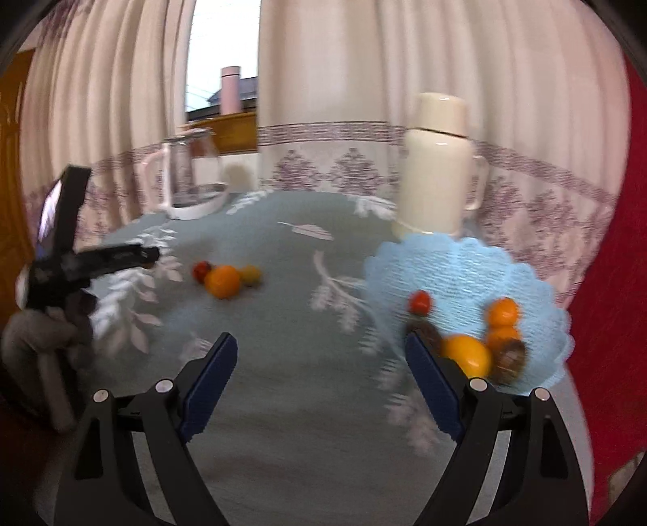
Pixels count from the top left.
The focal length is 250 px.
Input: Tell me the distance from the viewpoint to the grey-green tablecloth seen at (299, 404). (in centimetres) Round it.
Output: Approximately 16 cm.
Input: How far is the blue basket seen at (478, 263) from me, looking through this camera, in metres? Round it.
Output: Its depth is about 0.26 m.
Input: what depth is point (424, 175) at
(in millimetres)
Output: The depth is 326 mm.
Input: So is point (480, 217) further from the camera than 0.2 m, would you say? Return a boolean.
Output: true
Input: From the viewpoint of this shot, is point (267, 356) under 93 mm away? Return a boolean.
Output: false
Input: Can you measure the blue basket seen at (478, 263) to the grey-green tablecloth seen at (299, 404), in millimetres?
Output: Looks like 254 mm.
